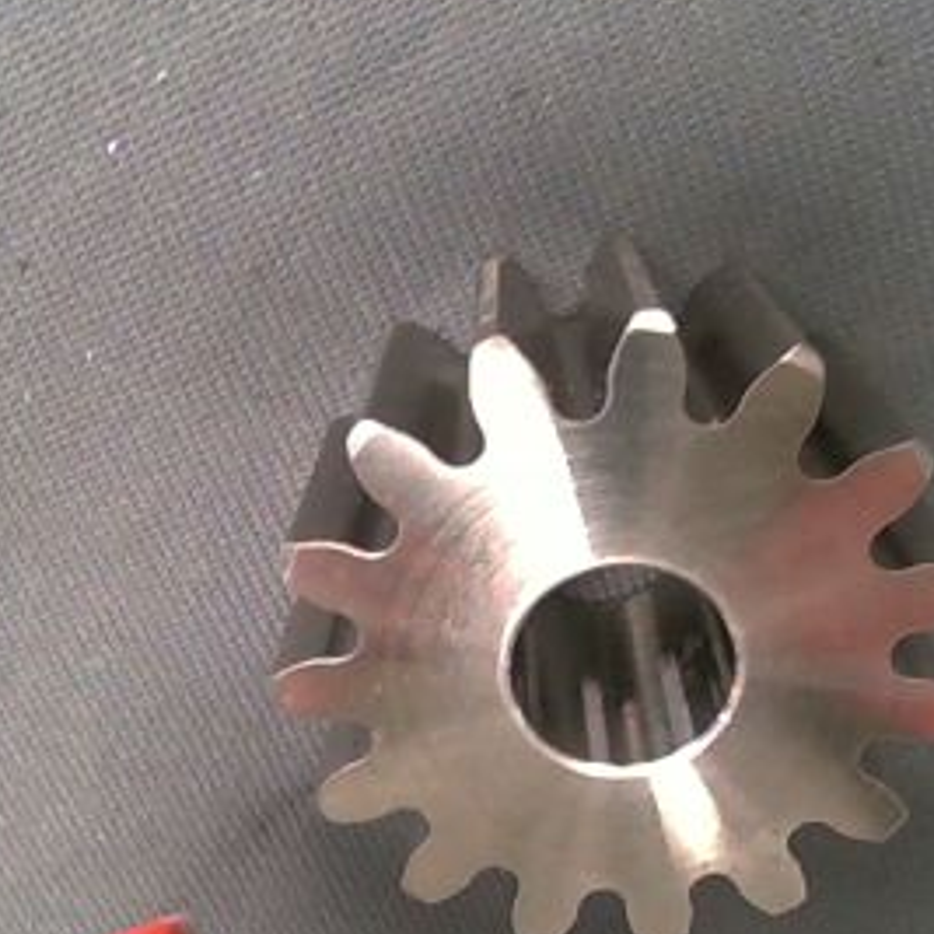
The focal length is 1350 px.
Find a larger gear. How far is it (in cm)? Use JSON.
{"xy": [624, 620], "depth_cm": 10.3}
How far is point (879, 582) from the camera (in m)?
0.09
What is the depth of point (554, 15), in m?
0.11
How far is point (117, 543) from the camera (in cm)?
12.6
